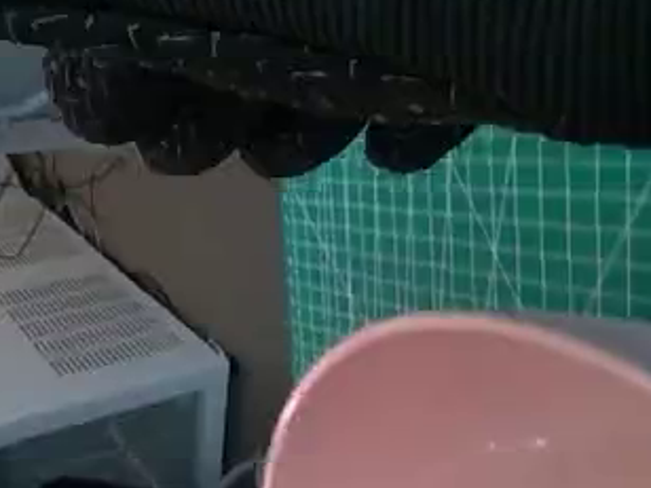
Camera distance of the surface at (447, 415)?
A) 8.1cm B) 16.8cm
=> B) 16.8cm
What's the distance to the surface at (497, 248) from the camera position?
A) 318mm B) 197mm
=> A) 318mm
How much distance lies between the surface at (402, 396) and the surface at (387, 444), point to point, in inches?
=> 0.6in
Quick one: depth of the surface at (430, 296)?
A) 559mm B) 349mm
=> B) 349mm
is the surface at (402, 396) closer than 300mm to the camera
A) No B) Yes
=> B) Yes
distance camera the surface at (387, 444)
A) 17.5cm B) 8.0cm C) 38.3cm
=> A) 17.5cm
